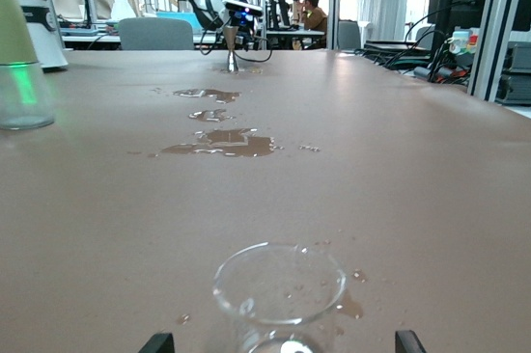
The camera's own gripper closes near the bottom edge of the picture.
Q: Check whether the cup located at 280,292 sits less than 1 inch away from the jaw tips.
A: No.
